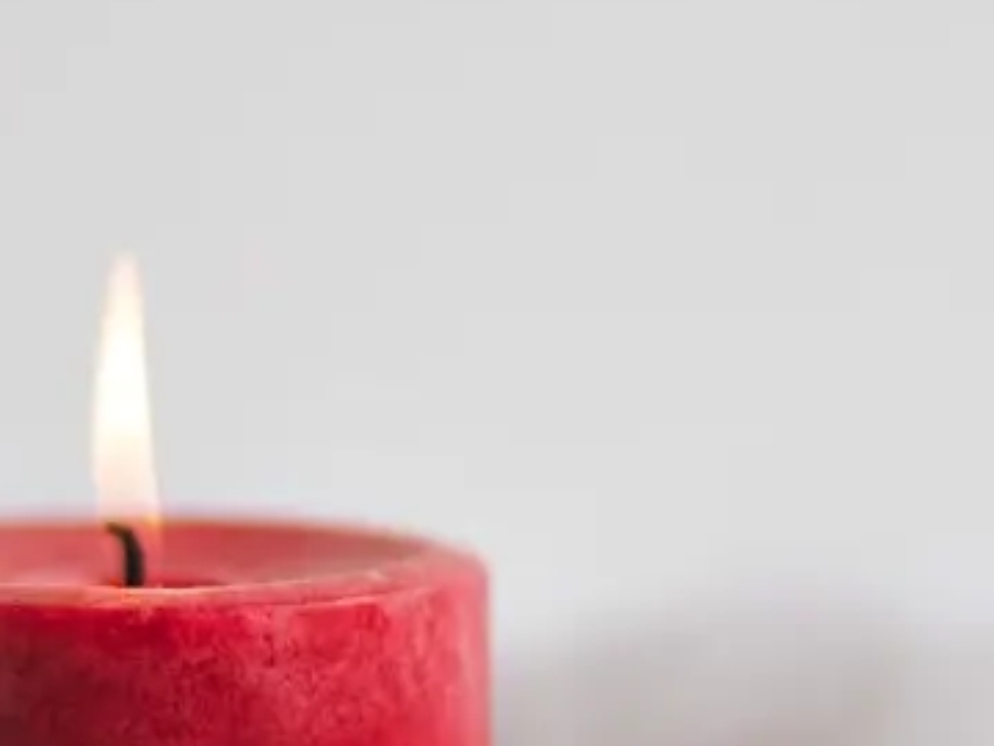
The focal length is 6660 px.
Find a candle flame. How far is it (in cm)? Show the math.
Position in the image: (125, 407)
Opposite edges: (122, 255), (128, 526)
Size in pixels = sqrt((128 - 122)^2 + (526 - 255)^2) = 271 px
True size: about 2.7 cm
Depth = focal length * true size / size in pixels = 6660 * 2.7 / 271 = 66.4 cm
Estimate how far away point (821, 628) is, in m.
0.770
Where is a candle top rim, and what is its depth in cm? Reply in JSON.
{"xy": [86, 540], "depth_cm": 68.0}
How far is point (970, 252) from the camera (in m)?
0.886
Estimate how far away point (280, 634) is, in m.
0.623
